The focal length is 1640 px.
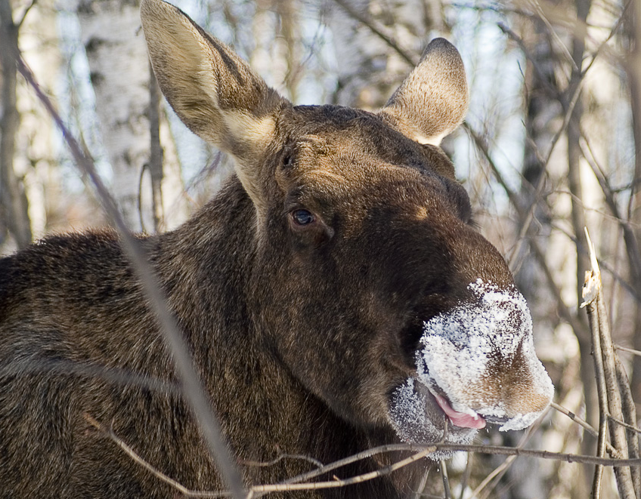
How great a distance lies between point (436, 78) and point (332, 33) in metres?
4.98

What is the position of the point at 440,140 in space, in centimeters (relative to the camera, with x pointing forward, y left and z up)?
(896, -65, 60)

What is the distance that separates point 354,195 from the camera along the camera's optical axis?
20.4ft

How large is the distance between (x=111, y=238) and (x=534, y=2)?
2.45 metres

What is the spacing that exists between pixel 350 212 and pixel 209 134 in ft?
4.44

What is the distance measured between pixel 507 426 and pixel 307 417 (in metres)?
1.61

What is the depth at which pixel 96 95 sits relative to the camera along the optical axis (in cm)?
1279

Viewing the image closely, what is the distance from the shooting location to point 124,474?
643 cm

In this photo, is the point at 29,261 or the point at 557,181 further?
the point at 557,181

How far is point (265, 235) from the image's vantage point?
267 inches

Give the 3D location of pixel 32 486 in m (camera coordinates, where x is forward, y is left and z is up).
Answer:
(6.45, 1.14, -0.93)

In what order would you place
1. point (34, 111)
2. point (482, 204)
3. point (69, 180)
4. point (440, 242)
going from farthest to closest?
point (69, 180)
point (34, 111)
point (482, 204)
point (440, 242)

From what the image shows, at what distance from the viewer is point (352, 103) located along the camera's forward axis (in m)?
13.1

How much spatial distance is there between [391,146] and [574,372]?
7.64 m

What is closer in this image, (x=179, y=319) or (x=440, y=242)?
(x=440, y=242)

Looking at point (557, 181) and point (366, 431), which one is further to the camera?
point (557, 181)

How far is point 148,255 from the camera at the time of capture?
25.8 feet

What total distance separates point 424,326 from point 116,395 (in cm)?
191

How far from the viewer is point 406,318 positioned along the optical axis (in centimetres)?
548

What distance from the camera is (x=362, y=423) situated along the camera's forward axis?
6385 mm

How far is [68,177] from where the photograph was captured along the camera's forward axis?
105ft

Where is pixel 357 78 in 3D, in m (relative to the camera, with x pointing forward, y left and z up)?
(13.32, -0.30, 1.39)

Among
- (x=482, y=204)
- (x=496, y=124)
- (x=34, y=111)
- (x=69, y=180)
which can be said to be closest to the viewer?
(x=482, y=204)
